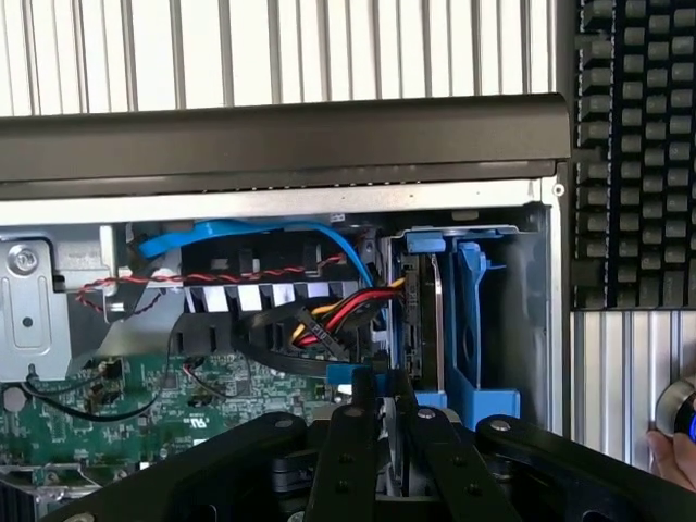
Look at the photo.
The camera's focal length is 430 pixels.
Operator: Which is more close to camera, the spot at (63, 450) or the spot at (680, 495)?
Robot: The spot at (680, 495)
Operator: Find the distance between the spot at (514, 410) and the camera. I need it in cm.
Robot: 19.7 cm
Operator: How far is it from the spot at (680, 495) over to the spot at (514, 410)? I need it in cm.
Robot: 12.7 cm
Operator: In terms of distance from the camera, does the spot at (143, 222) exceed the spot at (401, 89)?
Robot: No
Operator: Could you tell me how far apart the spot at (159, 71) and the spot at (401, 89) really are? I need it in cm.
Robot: 20.1 cm
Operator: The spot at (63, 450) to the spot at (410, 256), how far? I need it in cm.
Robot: 33.8 cm
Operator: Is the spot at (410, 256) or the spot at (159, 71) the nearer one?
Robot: The spot at (410, 256)
